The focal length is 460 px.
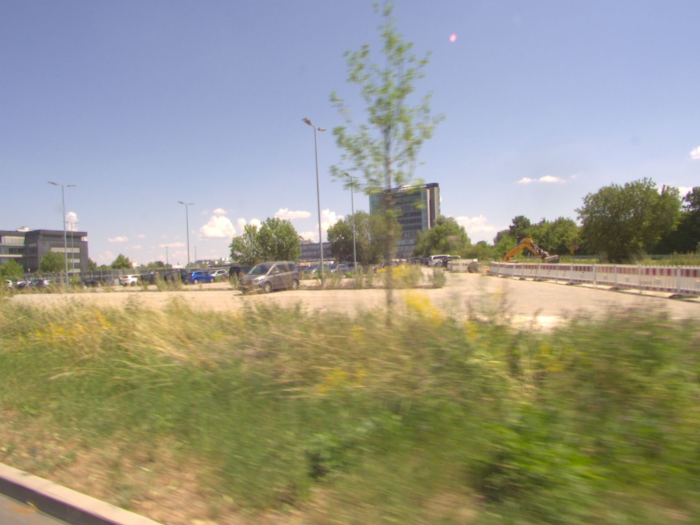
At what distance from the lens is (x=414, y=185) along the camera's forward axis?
605 cm

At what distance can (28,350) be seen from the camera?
673 cm

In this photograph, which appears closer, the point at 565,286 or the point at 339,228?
the point at 565,286

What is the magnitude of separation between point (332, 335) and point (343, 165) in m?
2.21

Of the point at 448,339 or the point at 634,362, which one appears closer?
the point at 634,362

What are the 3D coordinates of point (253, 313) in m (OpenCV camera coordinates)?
(-1.72, 0.87, 8.10)

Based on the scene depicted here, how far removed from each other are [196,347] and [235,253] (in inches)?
2797

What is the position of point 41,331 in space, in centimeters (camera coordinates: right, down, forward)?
(-514, 111, 756)

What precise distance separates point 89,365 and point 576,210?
47.6 metres

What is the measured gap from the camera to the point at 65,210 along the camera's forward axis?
146ft

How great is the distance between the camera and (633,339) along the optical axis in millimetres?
3678

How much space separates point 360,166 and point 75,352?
4.77m

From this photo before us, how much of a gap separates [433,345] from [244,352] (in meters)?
2.25

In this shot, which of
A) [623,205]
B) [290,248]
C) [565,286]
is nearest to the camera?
[565,286]

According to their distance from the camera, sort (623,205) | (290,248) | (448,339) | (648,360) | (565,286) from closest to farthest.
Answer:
(648,360)
(448,339)
(565,286)
(623,205)
(290,248)

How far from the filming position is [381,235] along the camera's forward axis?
224 feet

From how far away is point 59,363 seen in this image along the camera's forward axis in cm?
617

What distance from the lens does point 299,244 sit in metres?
75.2

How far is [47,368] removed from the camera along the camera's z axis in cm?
608

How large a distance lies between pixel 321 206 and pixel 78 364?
23.8 metres

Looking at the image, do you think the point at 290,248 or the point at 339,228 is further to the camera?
the point at 290,248

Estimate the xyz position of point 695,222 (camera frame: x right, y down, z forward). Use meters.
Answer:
(51.02, -5.71, 68.90)

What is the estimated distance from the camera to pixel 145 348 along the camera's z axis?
569 centimetres
